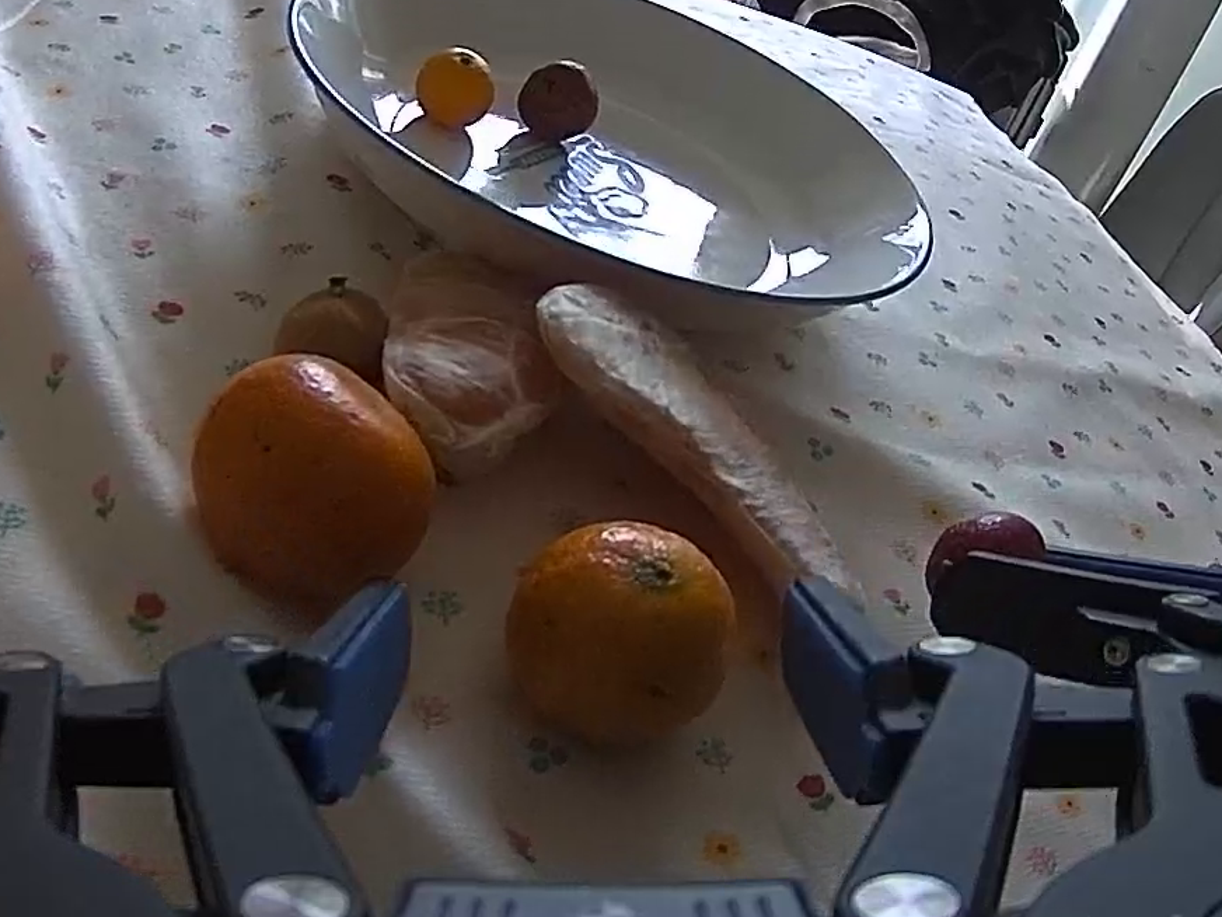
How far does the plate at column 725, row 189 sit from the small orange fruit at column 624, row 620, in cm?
Around 22.3 cm.
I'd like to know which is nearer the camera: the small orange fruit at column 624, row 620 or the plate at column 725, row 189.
The small orange fruit, I think.
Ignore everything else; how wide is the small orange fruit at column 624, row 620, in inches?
I'd say 1.5 in.
